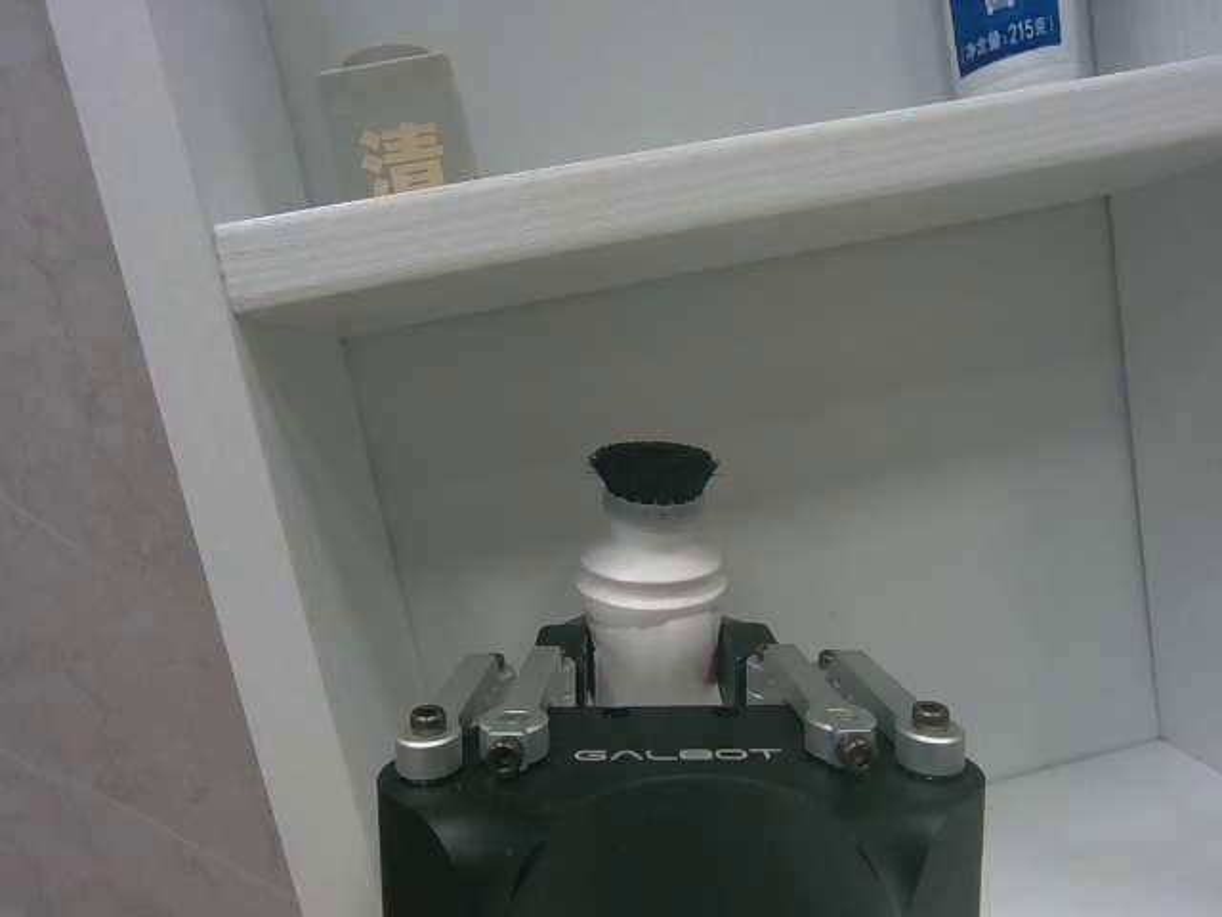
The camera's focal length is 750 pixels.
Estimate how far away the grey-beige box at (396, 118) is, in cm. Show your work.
Real size ≈ 3.2 cm
Endpoints: (328, 130), (461, 107)
Size in pixels = √((461 - 328)² + (130 - 107)²) = 135 px
Depth = focal length · real size / size in pixels = 750 · 3.2 / 135 = 17.8 cm
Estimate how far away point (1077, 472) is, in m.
0.264
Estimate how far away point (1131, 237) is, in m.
0.244
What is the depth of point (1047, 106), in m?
0.160
